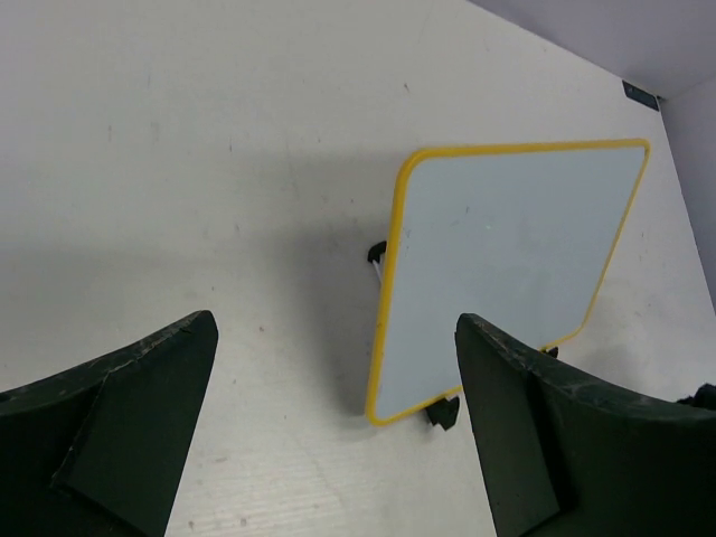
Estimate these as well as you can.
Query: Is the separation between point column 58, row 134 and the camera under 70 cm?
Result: Yes
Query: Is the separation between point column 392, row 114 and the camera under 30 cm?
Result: No
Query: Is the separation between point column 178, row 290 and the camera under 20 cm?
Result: No
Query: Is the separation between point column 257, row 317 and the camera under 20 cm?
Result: No
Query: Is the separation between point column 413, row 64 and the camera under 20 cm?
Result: No
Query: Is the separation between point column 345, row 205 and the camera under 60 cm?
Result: Yes
